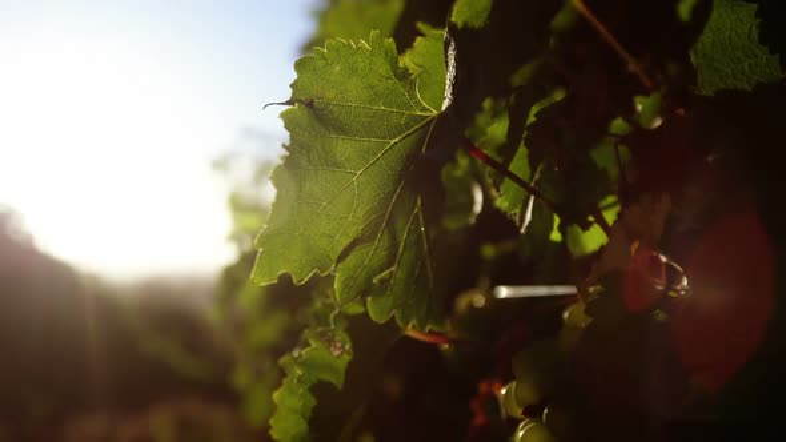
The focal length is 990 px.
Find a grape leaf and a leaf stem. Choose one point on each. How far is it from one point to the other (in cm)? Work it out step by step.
Grape leaf: at (355, 181), depth ≈ 36.8 cm
Leaf stem: at (530, 187), depth ≈ 36.5 cm
Difference across the image ≈ 6.5 cm
Depth difference = 36.8 − 36.5 = 0.3 cm
Distance = √(difference across the image² + depth difference²) = √(6.5² + 0.3²) = 6.5 cm
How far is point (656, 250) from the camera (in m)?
0.362
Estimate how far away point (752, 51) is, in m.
0.351
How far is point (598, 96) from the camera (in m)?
0.396
